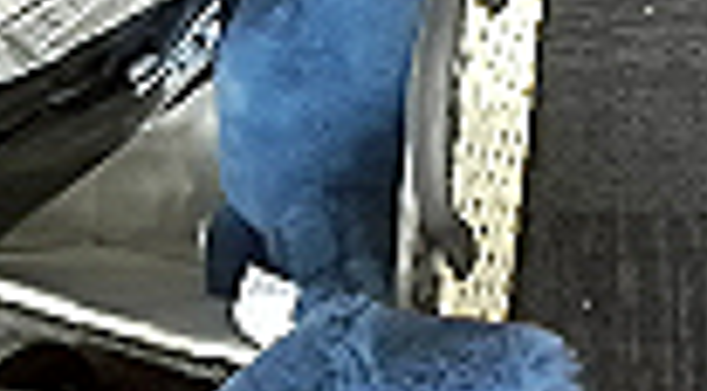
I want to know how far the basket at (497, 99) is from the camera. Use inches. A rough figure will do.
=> About 14 inches.
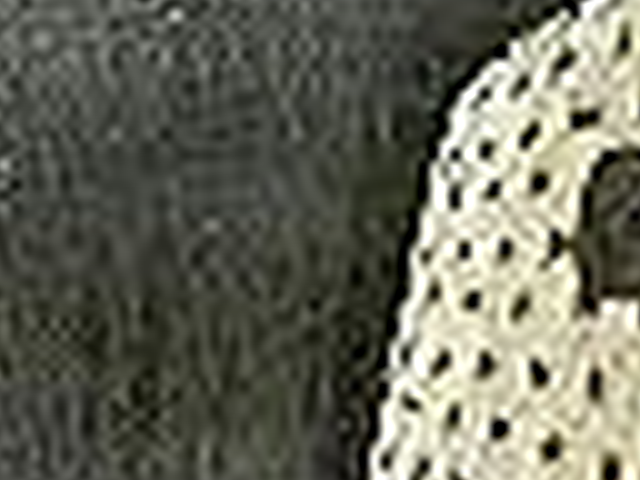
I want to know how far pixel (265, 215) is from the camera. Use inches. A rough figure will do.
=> About 11 inches.
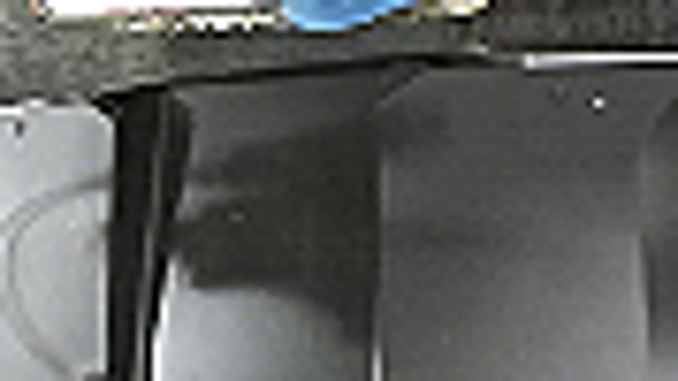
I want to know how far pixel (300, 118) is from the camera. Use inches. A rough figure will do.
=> About 17 inches.
